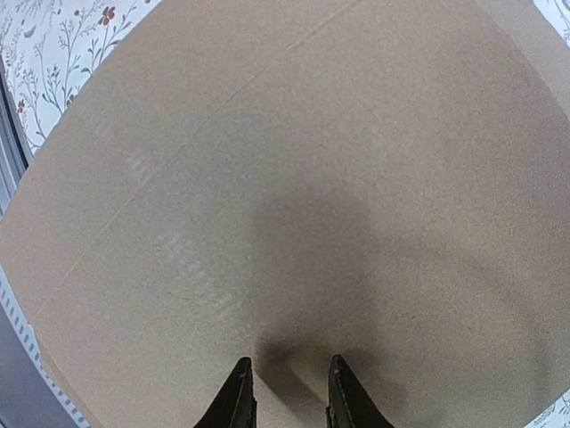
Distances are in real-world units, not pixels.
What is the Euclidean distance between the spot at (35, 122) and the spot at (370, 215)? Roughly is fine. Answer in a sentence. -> The distance is about 0.29 meters.
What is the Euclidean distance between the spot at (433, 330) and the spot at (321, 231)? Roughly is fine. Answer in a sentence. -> The distance is about 0.05 meters.
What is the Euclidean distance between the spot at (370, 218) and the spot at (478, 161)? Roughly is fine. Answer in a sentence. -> The distance is about 0.04 meters.
